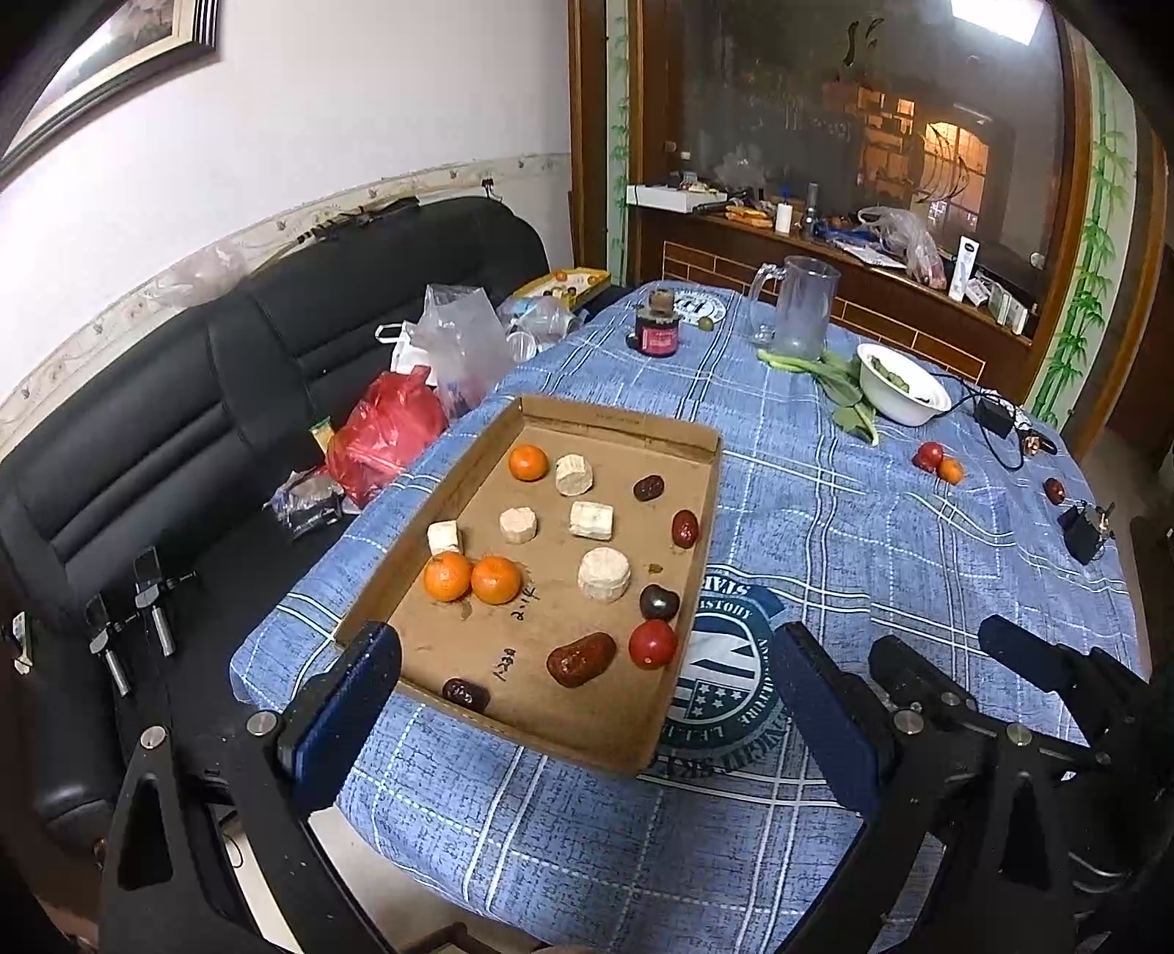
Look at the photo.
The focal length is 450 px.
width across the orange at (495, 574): 0.03 m
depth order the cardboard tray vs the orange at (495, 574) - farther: The orange
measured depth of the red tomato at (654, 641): 0.26 m
